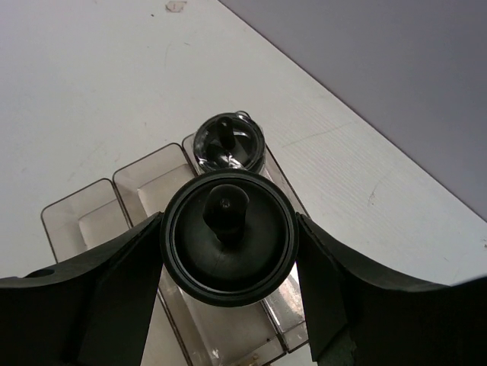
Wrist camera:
the black cap near column 229, row 234 est. width (inches):
2.3
